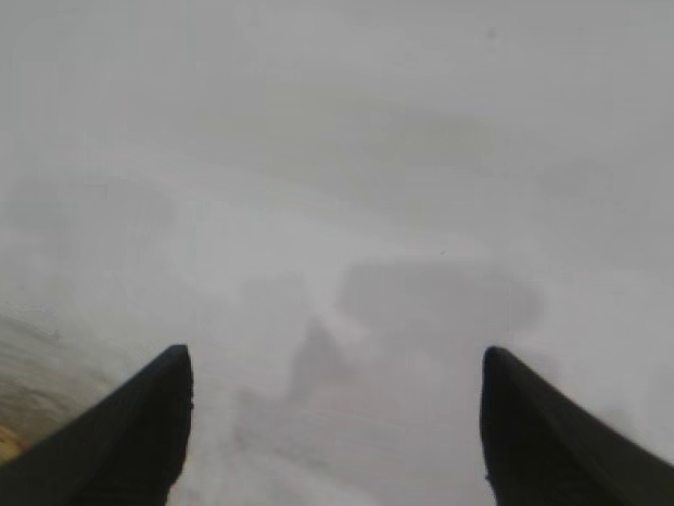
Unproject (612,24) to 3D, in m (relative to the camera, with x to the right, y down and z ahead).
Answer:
(0.147, -0.122, 0.297)

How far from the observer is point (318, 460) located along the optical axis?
10.73 inches

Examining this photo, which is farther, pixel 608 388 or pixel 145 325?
pixel 145 325

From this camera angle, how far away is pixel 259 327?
0.958 ft

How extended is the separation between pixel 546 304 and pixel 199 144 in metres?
0.207

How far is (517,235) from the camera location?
28.0cm

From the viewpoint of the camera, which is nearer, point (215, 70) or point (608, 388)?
point (608, 388)

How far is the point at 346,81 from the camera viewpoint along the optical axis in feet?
1.036

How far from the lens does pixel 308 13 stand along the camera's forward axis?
0.330m

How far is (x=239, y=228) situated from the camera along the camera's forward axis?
1.005 ft

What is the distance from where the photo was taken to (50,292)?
316 millimetres

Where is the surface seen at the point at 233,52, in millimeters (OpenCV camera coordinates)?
(-62, -120, 332)

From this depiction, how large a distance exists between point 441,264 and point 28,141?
25.8cm

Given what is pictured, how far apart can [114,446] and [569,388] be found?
0.229 metres

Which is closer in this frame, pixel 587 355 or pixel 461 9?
pixel 587 355

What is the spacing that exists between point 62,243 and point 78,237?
0.40 inches

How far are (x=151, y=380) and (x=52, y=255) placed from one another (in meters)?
0.255

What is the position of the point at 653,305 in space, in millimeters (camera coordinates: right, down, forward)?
(148, 25, 262)

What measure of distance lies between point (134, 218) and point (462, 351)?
0.195 m

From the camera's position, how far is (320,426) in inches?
10.87

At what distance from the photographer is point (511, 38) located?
12.02 inches
